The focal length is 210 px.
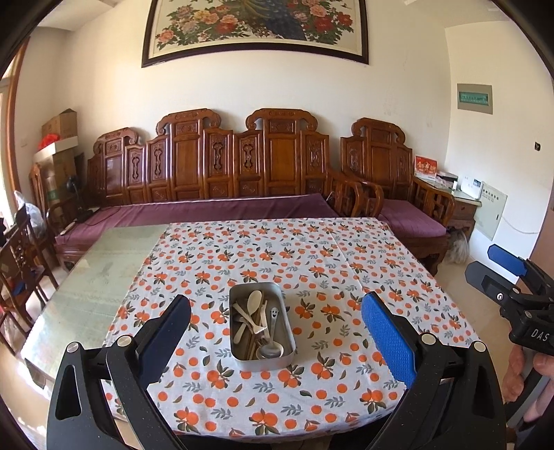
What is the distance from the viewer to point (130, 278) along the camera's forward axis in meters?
0.564

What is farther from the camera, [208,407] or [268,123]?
[268,123]

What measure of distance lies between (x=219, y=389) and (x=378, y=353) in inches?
13.47

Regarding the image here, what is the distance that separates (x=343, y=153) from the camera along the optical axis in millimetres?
1493

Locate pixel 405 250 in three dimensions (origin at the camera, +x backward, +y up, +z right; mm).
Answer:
(-741, -60, 514)

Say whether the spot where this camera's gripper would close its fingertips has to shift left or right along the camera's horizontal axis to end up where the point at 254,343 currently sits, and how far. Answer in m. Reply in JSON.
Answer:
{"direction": "left", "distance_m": 0.048}

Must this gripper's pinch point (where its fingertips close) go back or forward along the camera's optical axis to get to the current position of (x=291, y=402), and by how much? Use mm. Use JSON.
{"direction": "forward", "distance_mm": 169}

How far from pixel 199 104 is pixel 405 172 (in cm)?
176.4

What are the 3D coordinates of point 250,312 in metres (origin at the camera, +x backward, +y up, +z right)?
(-0.480, -0.183, -0.061)

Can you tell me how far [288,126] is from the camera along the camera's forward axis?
1.401 meters

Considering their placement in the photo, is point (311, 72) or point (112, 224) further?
point (311, 72)

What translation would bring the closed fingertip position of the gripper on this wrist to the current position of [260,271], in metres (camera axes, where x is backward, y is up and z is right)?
(-0.501, -0.074, -0.048)

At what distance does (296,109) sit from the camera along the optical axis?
1349 millimetres

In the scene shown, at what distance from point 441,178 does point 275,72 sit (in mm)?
1703

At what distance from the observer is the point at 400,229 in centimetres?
109.2

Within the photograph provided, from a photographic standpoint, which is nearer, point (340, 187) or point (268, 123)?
point (340, 187)

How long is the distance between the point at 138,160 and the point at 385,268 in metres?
1.778

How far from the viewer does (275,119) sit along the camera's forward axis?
1.371m

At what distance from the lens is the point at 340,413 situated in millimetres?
270

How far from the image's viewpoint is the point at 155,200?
4.793 feet

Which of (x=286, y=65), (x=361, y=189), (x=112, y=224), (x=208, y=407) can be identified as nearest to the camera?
(x=208, y=407)

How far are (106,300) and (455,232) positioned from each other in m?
2.277

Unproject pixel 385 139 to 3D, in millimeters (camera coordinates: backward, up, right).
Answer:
(-1462, 793, 896)

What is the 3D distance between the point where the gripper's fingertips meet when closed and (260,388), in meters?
0.320

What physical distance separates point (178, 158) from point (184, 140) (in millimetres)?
145

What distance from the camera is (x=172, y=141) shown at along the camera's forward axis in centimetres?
135.3

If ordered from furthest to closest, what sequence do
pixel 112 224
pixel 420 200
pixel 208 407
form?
1. pixel 420 200
2. pixel 112 224
3. pixel 208 407
